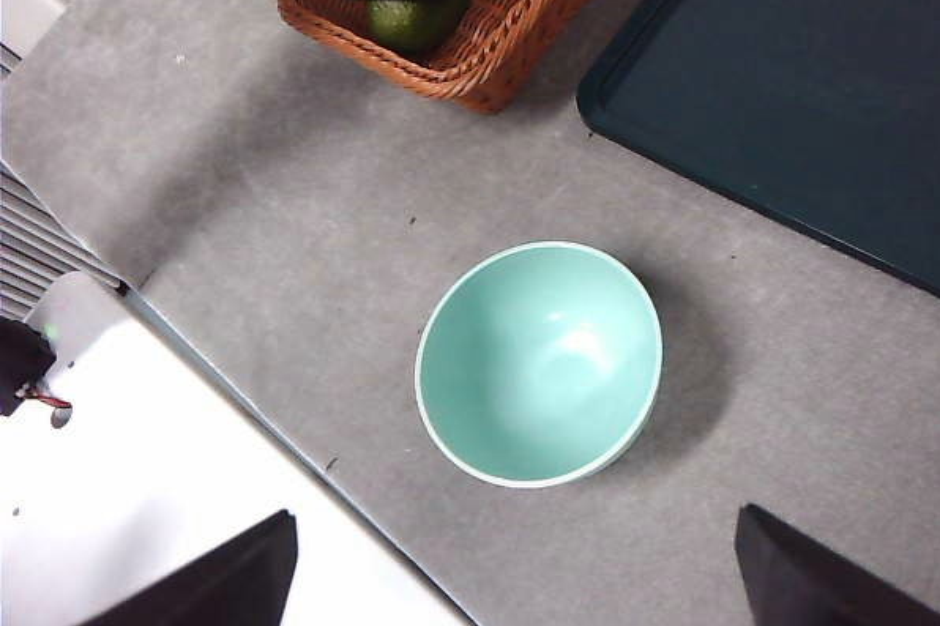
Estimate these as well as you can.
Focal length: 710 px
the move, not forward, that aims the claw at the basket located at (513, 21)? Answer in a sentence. Move 0.2cm to the left and 10.4cm up.
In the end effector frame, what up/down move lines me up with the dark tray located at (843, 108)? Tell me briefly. Roughly 5.9cm up.
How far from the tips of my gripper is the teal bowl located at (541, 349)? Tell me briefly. About 26.6cm straight-line.
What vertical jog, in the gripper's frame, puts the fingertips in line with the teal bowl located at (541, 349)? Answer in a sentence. Go 6.3cm down.
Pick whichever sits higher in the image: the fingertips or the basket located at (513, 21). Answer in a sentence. The basket located at (513, 21) is higher in the image.
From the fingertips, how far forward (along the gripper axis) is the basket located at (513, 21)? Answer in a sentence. It's 33.4cm.
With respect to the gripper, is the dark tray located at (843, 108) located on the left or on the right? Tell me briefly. Confirmed: right.
